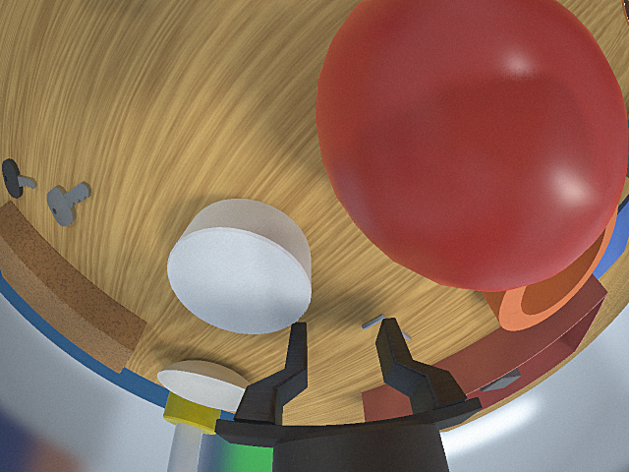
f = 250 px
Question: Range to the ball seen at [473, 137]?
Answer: around 1.8 cm

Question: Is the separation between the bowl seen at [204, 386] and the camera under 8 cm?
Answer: no

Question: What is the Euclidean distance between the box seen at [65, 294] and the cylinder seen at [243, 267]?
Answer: around 13.2 cm

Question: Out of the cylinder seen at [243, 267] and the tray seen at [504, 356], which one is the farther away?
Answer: the tray

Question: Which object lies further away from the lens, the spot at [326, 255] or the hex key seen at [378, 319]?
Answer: the hex key seen at [378, 319]

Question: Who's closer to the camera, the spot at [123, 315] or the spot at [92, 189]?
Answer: the spot at [92, 189]

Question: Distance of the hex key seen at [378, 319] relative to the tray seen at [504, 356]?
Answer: around 11.9 cm

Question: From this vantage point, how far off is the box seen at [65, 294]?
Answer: around 9.2 cm

